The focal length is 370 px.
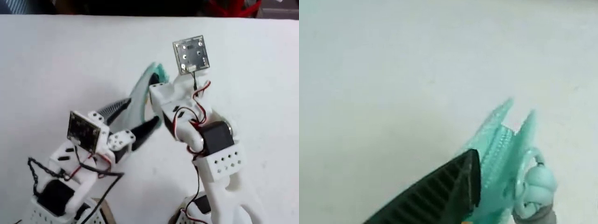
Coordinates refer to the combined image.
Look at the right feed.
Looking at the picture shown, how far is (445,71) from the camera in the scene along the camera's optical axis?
0.359m

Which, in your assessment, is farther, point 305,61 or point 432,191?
point 305,61

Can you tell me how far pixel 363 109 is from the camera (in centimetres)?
35.6

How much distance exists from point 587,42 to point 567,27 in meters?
0.026

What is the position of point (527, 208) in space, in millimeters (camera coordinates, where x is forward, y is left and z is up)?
(137, -29, -36)

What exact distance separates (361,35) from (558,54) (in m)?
0.201

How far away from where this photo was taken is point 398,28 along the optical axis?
0.391 meters

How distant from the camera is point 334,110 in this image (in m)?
0.361

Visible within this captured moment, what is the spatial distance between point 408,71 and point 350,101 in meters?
0.061

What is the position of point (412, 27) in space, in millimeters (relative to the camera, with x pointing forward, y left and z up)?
(389, 36, 87)

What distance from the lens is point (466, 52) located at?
364 millimetres

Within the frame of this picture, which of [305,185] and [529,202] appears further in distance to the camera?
[305,185]

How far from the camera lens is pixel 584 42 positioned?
0.346 m

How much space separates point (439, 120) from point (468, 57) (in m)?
0.071

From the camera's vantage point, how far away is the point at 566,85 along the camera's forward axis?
1.083ft

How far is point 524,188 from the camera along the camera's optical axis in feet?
0.451
